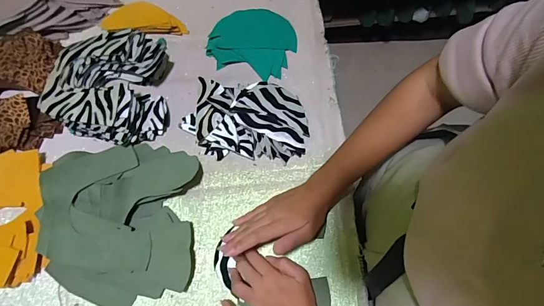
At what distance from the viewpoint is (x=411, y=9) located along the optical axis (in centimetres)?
113.6

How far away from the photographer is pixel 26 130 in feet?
1.713

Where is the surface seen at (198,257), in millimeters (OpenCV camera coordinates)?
(-101, 144, 481)

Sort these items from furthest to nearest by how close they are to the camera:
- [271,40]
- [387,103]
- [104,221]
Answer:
[271,40] → [104,221] → [387,103]

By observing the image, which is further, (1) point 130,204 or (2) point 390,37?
(2) point 390,37

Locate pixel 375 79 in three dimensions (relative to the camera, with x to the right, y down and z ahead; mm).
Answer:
(402, -285, 1356)

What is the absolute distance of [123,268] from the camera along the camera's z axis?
45.3 centimetres

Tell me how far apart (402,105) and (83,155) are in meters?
0.442

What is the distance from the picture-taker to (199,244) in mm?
485

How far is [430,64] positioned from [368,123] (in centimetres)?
9.5

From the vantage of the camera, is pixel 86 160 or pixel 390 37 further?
pixel 390 37

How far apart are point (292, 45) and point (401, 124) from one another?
0.832ft

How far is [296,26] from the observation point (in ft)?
1.949

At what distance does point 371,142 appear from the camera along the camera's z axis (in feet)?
1.398

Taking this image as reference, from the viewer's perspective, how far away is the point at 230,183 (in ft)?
1.690

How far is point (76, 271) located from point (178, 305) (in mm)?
137

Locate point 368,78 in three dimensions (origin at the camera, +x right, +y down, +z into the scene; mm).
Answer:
(376, -291, 1362)

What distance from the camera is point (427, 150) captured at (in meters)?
0.403

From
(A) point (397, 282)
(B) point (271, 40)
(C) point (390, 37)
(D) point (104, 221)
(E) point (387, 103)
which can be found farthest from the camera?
(C) point (390, 37)

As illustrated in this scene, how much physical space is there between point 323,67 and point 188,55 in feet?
0.745

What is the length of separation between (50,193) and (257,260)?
288mm

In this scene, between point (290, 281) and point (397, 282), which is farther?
point (290, 281)

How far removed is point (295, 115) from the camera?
0.526 meters
